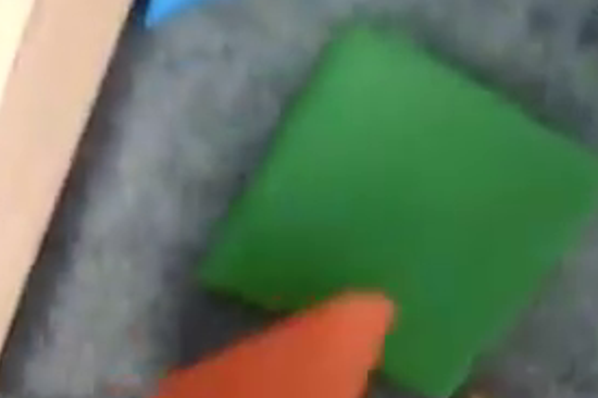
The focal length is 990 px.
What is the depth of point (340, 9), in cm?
11.4
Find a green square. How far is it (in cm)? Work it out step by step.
Position in the image: (405, 185)
Opposite edges: (274, 143), (529, 297)
Size in pixels = sqrt((529 - 274)^2 + (297 - 143)^2) = 298 px
Actual size: about 3.5 cm
Depth = focal length * actual size / size in pixels = 990 * 3.5 / 298 = 11.6 cm
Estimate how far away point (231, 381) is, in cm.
11.9
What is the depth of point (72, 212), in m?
0.125
